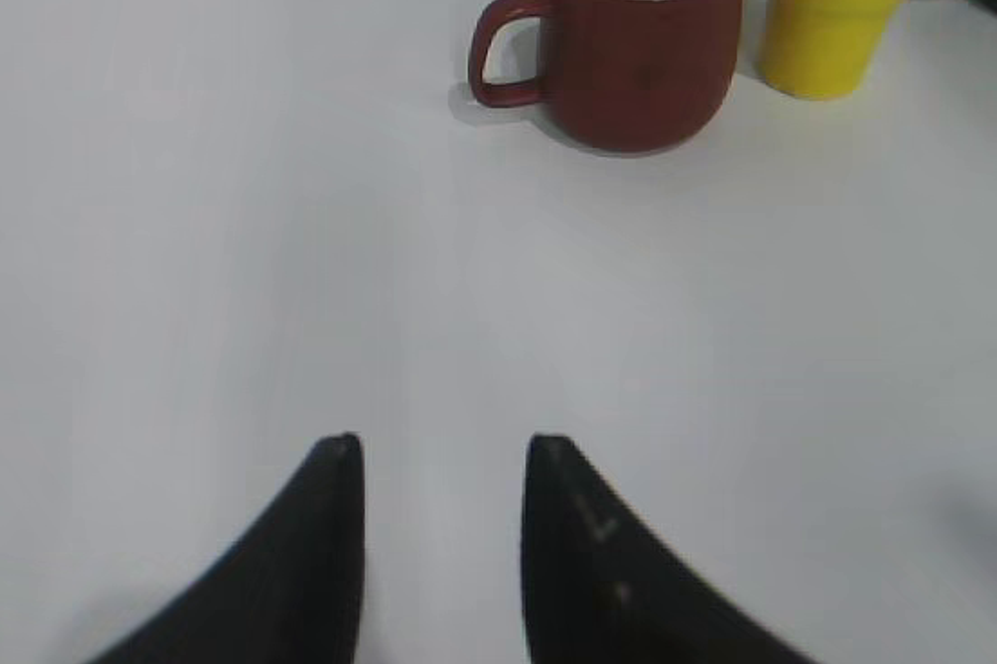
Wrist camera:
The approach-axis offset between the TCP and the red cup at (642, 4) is 254 mm.
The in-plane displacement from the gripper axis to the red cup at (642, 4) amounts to 81 mm to the right and 43 mm up.
